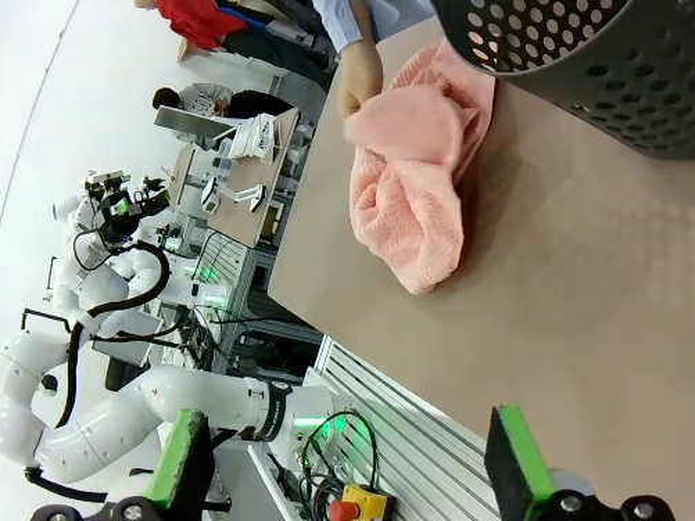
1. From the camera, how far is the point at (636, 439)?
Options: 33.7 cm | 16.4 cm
33.7 cm
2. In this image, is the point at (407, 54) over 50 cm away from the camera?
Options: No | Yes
Yes
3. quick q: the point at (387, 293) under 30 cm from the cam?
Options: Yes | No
No
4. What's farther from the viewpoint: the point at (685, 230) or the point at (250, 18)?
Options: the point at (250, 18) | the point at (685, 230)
the point at (250, 18)
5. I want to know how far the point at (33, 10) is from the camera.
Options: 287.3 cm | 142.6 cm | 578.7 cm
287.3 cm
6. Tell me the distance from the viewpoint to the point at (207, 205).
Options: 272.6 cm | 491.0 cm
272.6 cm
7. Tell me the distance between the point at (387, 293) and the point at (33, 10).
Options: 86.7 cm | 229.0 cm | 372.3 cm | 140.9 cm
372.3 cm
